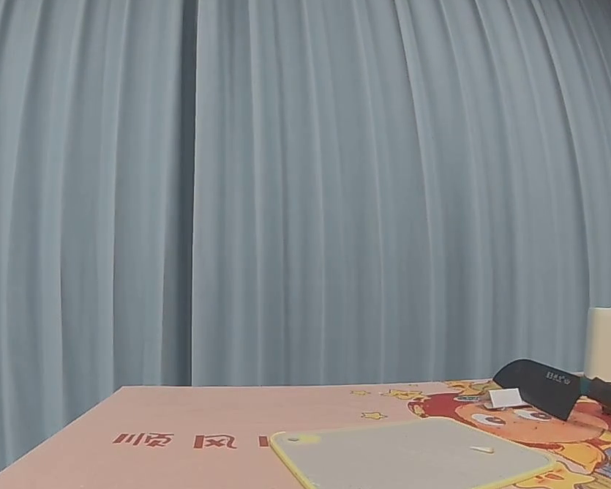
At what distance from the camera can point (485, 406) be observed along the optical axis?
545 millimetres

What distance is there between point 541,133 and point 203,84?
1351mm

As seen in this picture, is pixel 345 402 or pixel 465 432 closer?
pixel 465 432

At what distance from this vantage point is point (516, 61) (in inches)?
62.19

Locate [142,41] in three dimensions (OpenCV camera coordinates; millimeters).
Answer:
(-565, -792, 1290)

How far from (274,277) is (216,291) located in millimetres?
196

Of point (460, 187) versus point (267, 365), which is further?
point (460, 187)

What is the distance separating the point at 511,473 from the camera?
29.3cm

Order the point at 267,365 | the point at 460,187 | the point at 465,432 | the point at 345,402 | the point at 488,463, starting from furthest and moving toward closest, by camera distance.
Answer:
the point at 460,187, the point at 267,365, the point at 345,402, the point at 465,432, the point at 488,463

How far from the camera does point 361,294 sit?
126.3 cm

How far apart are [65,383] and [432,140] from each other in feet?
5.099

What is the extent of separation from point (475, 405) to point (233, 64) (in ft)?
4.278

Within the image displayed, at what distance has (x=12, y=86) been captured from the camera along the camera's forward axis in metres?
1.174

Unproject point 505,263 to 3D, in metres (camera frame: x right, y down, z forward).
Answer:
(0.759, 0.050, 1.411)

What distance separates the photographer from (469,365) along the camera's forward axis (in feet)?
4.273

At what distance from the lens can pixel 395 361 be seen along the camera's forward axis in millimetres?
1247

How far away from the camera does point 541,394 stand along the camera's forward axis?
505 mm

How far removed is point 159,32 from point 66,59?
0.368 meters

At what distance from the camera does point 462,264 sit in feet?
4.481

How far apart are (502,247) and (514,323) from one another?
28.4cm

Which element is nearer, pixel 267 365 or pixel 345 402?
pixel 345 402

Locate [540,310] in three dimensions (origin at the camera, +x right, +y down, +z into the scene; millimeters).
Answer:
(927, 219, 1406)

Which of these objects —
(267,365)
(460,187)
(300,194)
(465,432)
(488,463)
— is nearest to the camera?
(488,463)
